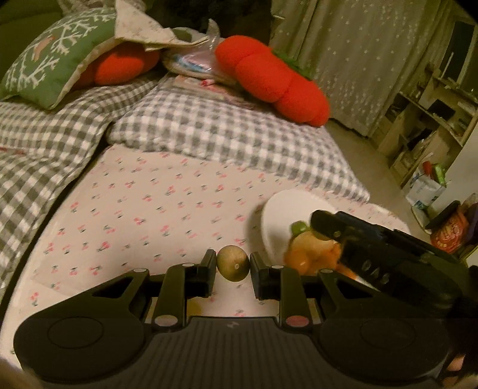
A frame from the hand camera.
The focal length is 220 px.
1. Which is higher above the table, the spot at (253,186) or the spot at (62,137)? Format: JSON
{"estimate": "spot at (62,137)"}
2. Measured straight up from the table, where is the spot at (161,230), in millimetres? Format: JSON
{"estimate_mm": 0}
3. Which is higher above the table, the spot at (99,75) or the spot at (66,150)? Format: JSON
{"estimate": "spot at (99,75)"}
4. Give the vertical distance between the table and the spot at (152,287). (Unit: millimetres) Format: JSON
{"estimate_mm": 168}
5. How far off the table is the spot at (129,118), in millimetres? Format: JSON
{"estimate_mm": 48}
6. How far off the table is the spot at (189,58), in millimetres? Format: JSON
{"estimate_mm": 119}
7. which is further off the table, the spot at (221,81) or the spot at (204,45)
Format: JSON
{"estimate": "spot at (204,45)"}
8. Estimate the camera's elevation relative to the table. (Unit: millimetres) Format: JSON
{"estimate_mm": 265}
